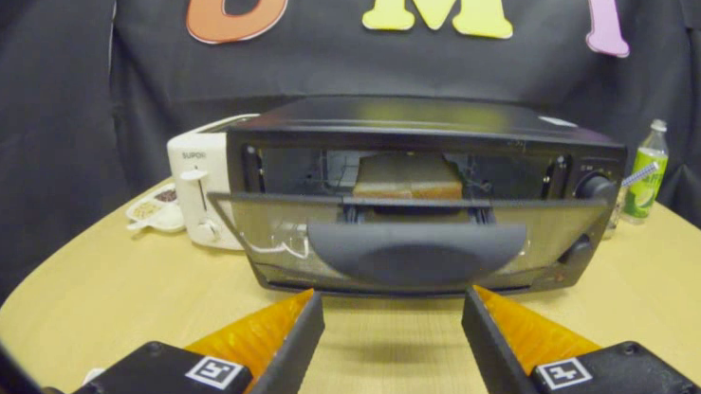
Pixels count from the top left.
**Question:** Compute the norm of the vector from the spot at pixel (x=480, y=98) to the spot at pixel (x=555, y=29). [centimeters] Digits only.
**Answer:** 30

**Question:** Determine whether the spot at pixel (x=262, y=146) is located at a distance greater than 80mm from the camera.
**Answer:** Yes.

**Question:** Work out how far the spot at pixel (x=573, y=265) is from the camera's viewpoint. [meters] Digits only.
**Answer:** 0.22

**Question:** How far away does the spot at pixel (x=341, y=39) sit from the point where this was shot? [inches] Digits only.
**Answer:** 22

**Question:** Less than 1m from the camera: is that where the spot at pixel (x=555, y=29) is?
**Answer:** Yes.

